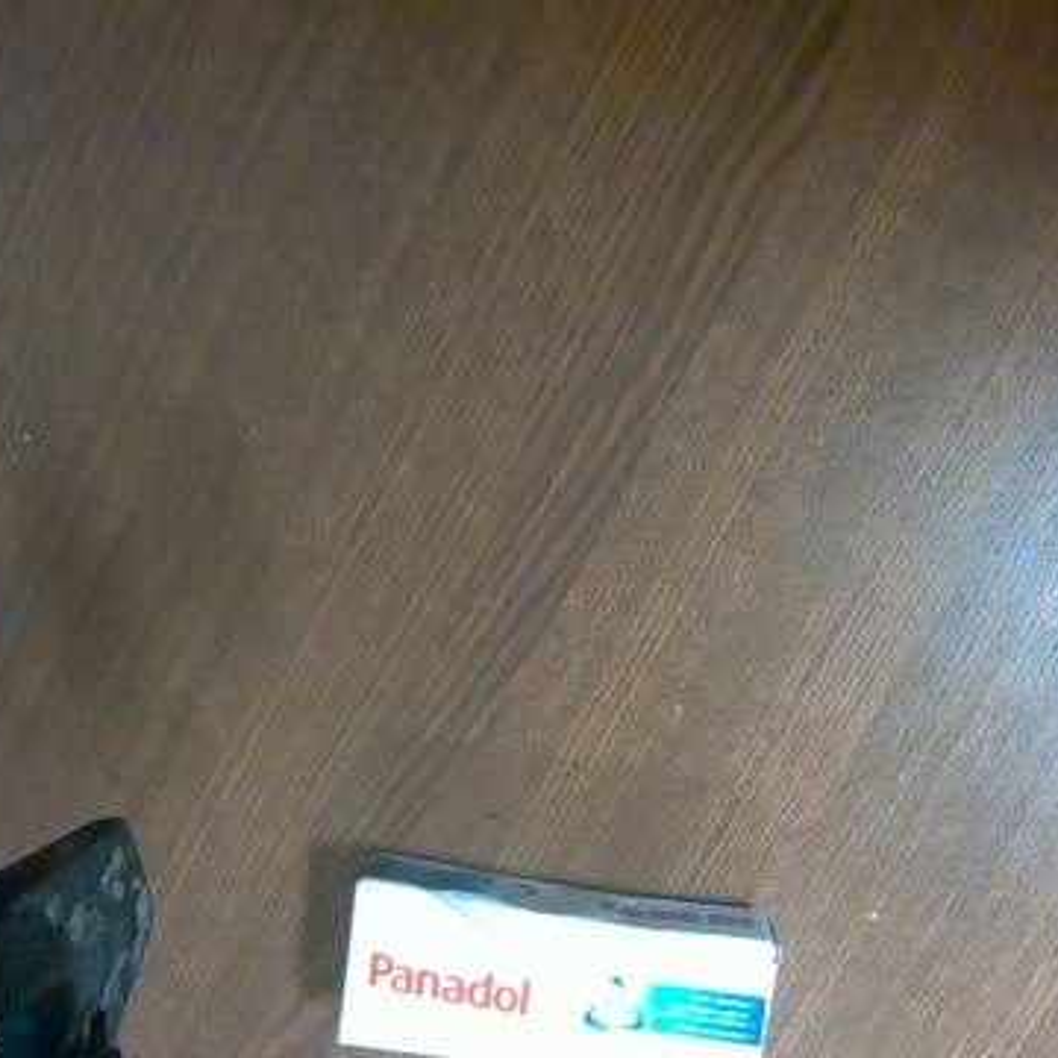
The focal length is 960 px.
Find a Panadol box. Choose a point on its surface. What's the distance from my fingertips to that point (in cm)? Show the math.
Where the fingertips would meet: pixel (603, 876), depth ≈ 9.5 cm
Panadol box: pixel (501, 965), depth ≈ 26.7 cm
Forward = object depth - fingertip depth = 26.7 - 9.5 = 17.2 cm
Right of the fingertips ≈ -2.9 cm
Down from the fingertips ≈ 8.9 cm
Total distance = sqrt(forward^2 + right^2 + down^2) = sqrt(17.2^2 + (-2.9)^2 + 8.9^2) = 19.6 cm
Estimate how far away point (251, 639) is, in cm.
29.7
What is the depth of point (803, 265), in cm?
28.2
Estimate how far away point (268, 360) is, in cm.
29.1
